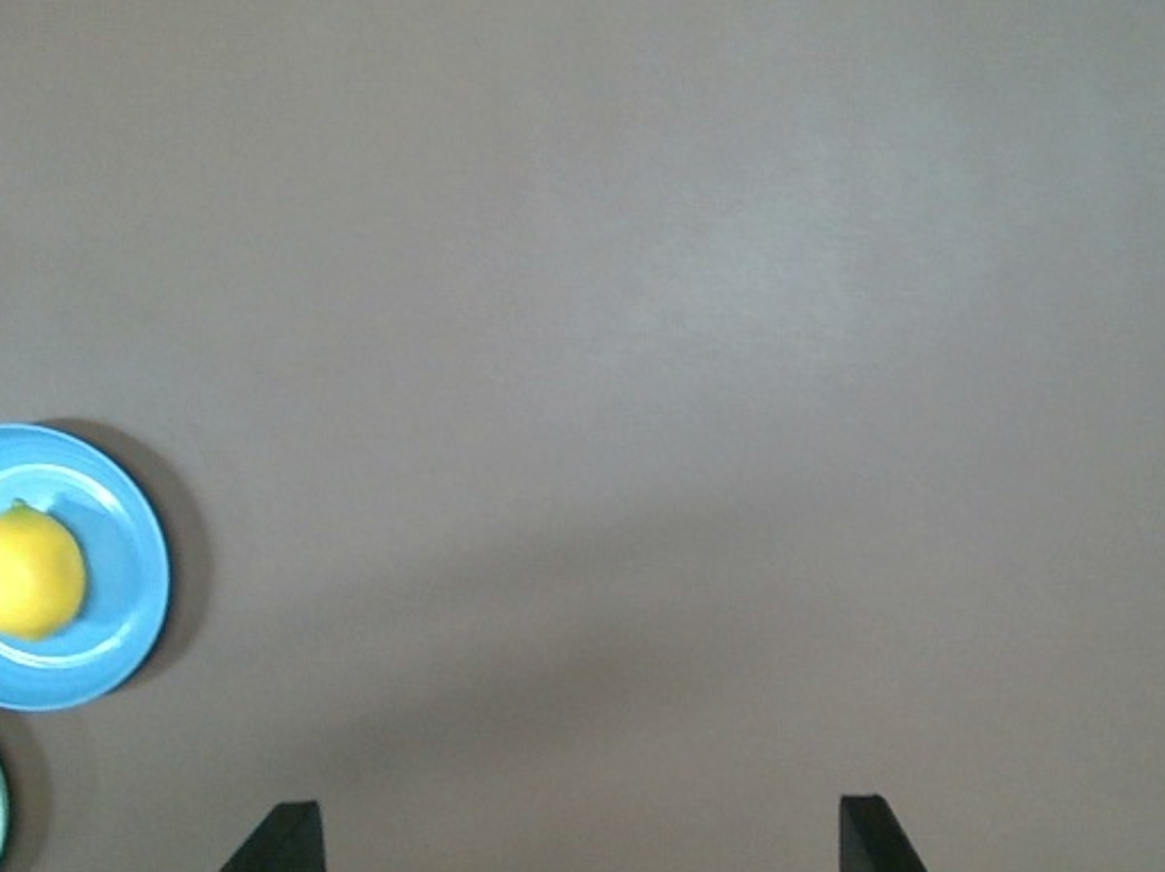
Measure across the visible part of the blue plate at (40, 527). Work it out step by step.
Physical span ≈ 19.7 cm
Endpoints: (40, 426), (40, 710)
Span in pixels = 710 - 426 = 284 px
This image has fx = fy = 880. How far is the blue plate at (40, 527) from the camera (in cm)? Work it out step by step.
Distance from the camera = focal length * physical span / span in pixels = 880 * 19.7 / 284 = 61.0 cm
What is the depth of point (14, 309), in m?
0.592
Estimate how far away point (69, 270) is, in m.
0.588
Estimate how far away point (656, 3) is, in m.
0.558
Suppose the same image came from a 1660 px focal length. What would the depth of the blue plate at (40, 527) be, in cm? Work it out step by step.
Distance from the camera = focal length * physical span / span in pixels = 1660 * 19.7 / 284 = 115.1 cm
